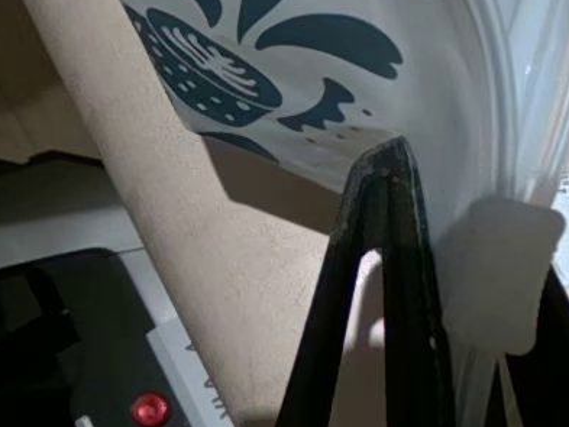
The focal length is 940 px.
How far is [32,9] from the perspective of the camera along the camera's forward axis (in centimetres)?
23.6

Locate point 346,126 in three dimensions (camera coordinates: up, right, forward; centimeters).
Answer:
(1.3, 1.0, 14.1)

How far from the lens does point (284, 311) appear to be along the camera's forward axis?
0.656 ft

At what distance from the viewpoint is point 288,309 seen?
19.9 cm

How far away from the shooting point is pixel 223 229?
206 millimetres

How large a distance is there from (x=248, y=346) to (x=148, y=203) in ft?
0.133

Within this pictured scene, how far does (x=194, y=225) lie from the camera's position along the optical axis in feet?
0.684

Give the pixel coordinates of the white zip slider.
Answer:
(492, 274)

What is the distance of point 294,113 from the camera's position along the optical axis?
0.147m

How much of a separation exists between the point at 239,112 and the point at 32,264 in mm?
656

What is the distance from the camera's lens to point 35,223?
2.560 feet

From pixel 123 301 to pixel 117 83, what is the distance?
56.1cm

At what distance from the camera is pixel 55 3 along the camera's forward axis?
0.228 metres

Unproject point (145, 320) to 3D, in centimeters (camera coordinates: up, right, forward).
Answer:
(-8.5, -11.0, 75.6)
